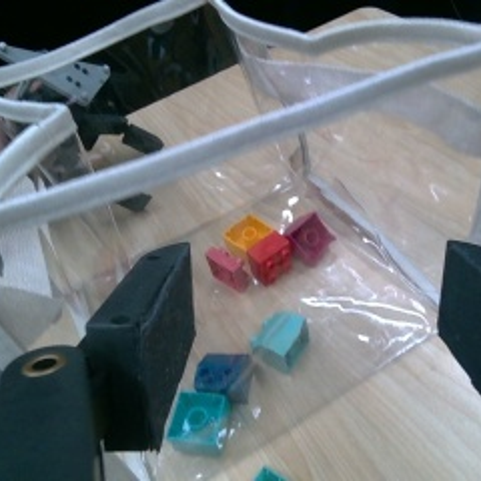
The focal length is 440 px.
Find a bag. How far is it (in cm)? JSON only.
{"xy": [317, 189], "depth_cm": 41.9}
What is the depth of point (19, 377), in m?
0.062
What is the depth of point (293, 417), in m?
0.288
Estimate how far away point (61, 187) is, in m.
0.138
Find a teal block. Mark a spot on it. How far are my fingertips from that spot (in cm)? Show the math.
Where the fingertips would meet: at (314, 266), depth ~ 11.2 cm
Teal block: at (197, 435), depth ~ 26.9 cm
Forward = object depth - fingertip depth = 26.9 - 11.2 = 15.7 cm
Right of the fingertips ~ -6.0 cm
Down from the fingertips ~ 11.4 cm
Total distance = sqrt(forward**2 + right**2 + down**2) = sqrt(15.7**2 + (-6.0)**2 + 11.4**2) = 20.3 cm
